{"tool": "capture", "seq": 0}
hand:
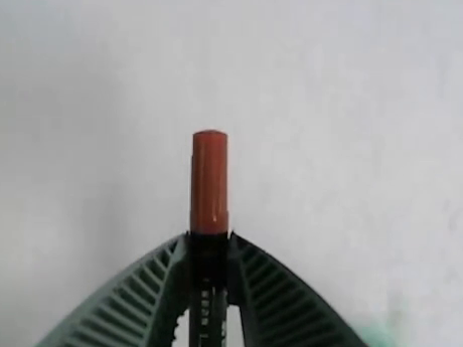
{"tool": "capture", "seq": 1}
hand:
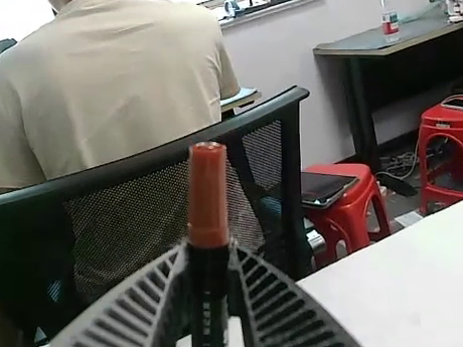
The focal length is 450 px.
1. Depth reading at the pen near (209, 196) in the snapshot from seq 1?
118 mm
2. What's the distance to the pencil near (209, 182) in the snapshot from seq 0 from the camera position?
120 mm
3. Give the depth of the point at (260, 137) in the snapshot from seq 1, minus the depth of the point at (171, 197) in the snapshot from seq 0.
436 mm
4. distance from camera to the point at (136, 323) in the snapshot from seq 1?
97 mm
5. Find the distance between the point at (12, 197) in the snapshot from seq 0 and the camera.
194 mm
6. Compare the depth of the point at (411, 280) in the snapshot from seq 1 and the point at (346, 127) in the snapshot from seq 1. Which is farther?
The point at (346, 127) in the snapshot from seq 1
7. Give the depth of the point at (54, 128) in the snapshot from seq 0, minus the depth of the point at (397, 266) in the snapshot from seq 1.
-308 mm
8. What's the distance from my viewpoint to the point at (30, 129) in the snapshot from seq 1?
797 mm
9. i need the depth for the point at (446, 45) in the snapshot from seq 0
194 mm
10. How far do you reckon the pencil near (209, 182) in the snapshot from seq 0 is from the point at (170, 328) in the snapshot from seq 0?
38 mm
